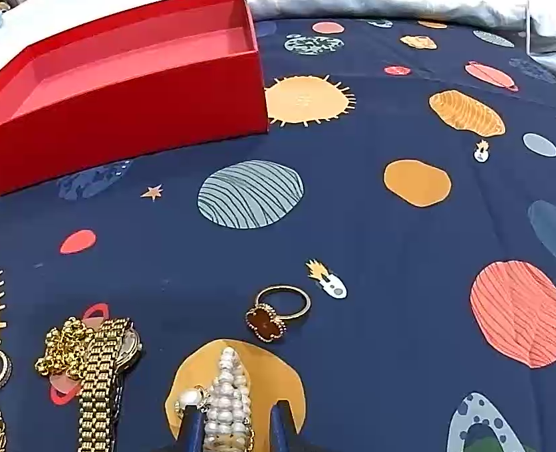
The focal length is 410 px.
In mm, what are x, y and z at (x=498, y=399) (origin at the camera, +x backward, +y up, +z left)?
(-114, -53, -75)

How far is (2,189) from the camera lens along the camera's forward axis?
228 mm

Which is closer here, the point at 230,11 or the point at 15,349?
the point at 15,349

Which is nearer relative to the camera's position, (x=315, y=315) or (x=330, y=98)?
(x=315, y=315)

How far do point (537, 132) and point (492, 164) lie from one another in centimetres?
7.0

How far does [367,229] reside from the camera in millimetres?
174

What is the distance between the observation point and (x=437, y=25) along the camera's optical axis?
39.6 cm

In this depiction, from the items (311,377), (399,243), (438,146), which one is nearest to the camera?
(311,377)

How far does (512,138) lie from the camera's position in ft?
0.737

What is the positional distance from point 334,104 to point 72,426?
0.742ft

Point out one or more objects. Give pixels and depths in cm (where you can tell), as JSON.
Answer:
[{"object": "red clover ring", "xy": [276, 313]}, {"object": "empty red box", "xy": [116, 89], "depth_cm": 19.8}, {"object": "gold watch band", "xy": [96, 396]}]

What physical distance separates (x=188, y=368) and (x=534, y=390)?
0.403 ft

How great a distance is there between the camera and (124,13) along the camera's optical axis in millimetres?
370

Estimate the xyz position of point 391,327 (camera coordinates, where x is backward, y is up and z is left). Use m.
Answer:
(-0.139, -0.034, -0.041)

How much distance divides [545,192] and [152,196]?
0.205 metres

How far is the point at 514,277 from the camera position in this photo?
0.491 feet

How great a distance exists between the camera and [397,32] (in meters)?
0.371

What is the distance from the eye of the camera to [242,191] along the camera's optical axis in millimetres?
197
